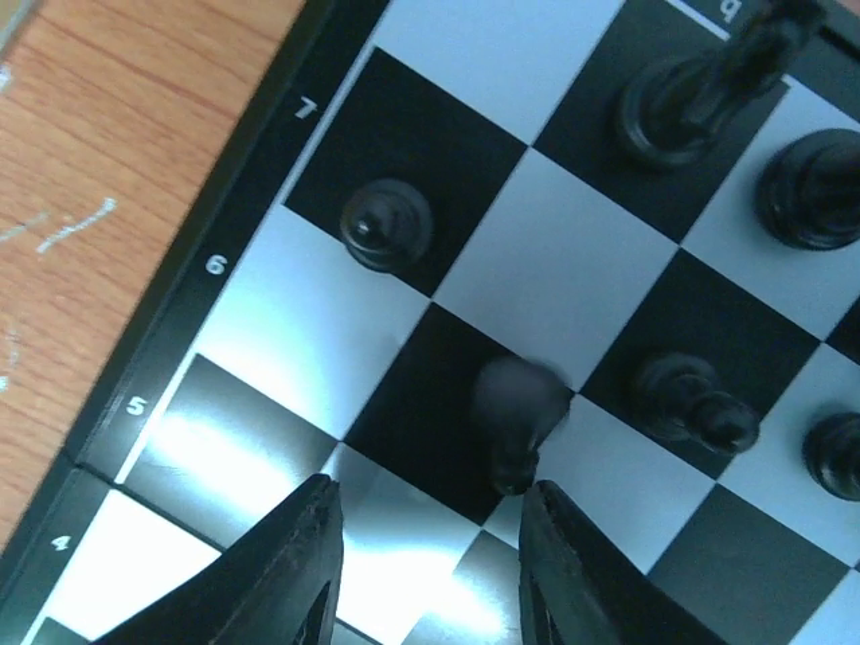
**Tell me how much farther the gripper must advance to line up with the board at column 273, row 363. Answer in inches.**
0.5 inches.

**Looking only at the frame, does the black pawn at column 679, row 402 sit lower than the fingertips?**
No.

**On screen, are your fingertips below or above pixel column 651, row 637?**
Above.

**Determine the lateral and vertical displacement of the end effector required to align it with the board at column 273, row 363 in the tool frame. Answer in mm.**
30 millimeters to the left; 21 millimeters up.

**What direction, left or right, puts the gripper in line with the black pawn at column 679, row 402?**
Right.

